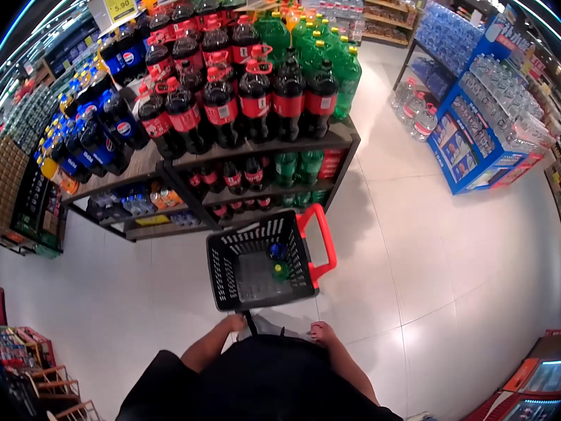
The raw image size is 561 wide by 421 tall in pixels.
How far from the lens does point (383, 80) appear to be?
2.224 m

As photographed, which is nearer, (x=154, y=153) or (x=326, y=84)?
(x=326, y=84)

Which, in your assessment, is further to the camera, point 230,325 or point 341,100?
point 341,100

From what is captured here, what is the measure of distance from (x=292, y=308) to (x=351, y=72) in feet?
4.185

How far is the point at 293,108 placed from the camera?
0.624 m

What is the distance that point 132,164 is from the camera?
74.9 centimetres

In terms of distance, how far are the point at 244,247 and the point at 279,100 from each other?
890 millimetres

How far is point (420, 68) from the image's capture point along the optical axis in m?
1.597

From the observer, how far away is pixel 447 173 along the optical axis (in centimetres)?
164.0

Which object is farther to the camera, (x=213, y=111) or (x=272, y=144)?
(x=272, y=144)

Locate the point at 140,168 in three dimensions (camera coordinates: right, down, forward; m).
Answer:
(-0.575, -0.171, 0.736)

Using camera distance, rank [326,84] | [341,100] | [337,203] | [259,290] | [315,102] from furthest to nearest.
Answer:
[337,203], [259,290], [341,100], [315,102], [326,84]

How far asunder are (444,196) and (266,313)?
77.17 inches

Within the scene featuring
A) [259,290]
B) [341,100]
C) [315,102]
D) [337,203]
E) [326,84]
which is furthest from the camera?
[337,203]

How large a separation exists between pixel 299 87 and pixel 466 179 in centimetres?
192.3

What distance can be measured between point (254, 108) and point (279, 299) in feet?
3.508

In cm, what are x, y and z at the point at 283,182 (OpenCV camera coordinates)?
(1.3, -13.8, 108.1)

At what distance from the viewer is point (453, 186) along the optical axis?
62.21 inches

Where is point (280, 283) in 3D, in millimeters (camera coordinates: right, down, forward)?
(1, 465, 1325)

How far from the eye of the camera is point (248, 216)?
1.358m

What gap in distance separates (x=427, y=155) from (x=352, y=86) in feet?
5.625

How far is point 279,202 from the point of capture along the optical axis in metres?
1.406

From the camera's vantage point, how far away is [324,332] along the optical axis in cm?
58.1
